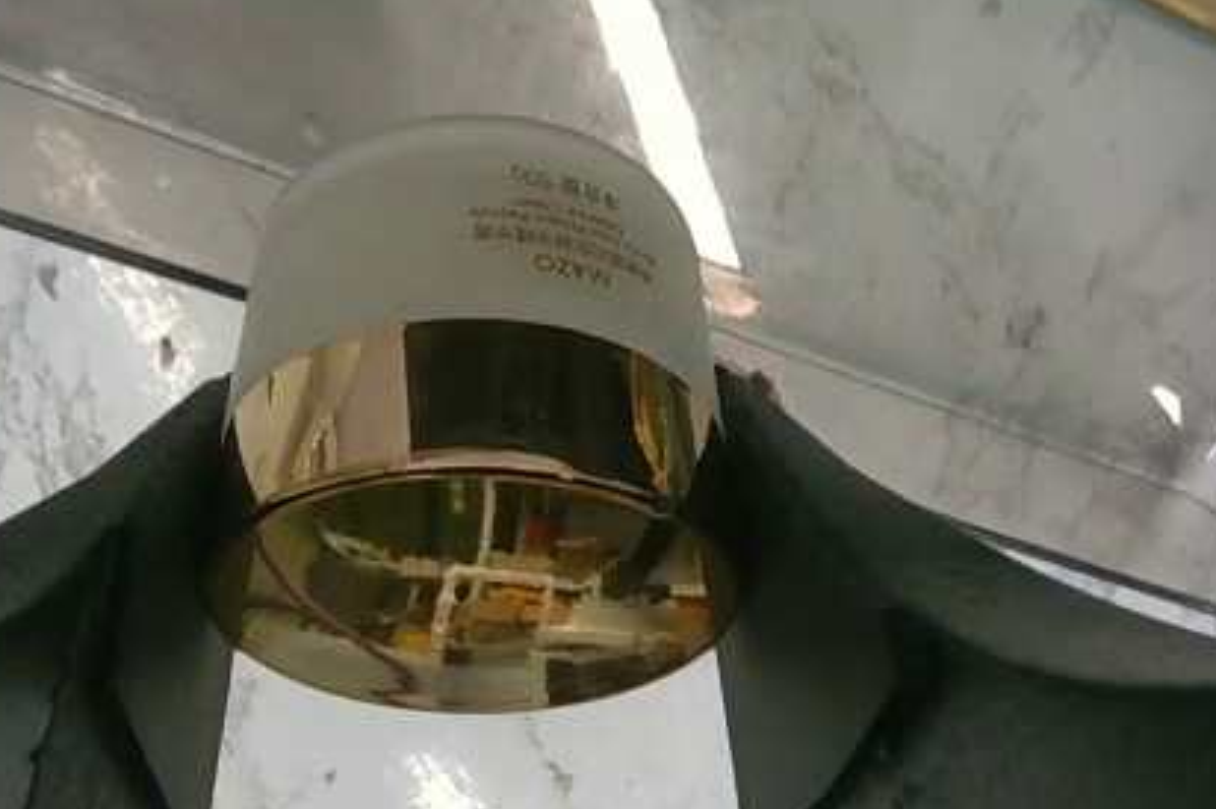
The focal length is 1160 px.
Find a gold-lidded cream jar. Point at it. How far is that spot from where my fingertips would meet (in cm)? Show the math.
Where the fingertips would meet: pixel (482, 403), depth ≈ 14.9 cm
Gold-lidded cream jar: pixel (473, 423), depth ≈ 10.4 cm
Forward = object depth − fingertip depth = 10.4 − 14.9 = -4.5 cm
Right of the fingertips ≈ 0.0 cm
Down from the fingertips ≈ -0.4 cm
Straight-line distance = √(forward² + right² + down²) = √((-4.5)² + 0.0² + (-0.4)²) = 4.5 cm
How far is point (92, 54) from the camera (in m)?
0.238
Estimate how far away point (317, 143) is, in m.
0.250
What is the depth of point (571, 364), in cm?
11.1
